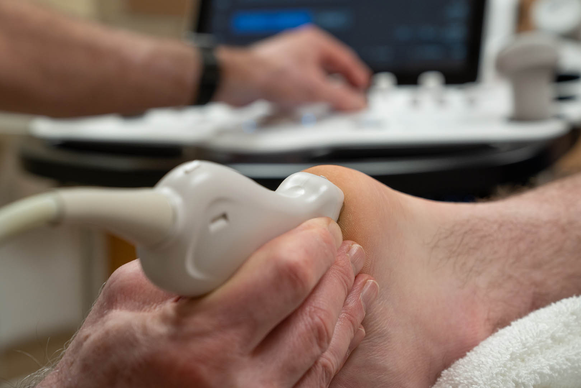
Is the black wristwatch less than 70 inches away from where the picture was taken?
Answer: Yes.
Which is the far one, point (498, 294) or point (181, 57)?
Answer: Point (181, 57), by depth.
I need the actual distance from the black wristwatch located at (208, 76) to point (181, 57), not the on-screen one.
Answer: roughly 1.3 inches
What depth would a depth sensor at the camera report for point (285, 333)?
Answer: Close to 12.0 inches.
